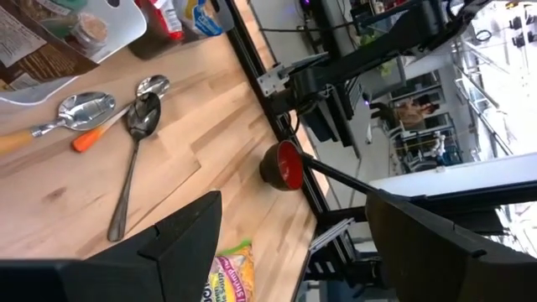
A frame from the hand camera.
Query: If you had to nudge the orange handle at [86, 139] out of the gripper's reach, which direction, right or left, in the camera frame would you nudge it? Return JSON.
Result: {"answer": "left"}
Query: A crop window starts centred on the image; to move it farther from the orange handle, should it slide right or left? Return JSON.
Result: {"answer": "right"}
